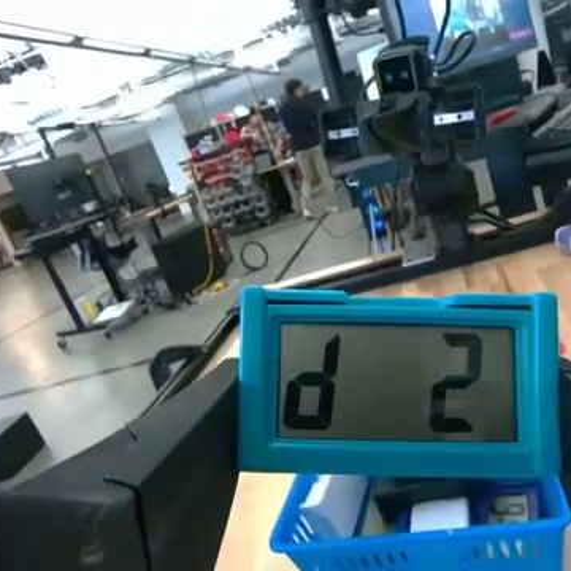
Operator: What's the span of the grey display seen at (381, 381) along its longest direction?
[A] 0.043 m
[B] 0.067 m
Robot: A
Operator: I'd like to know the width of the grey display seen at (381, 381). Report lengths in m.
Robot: 0.021 m
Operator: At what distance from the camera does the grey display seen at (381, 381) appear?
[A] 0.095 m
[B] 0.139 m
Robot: A
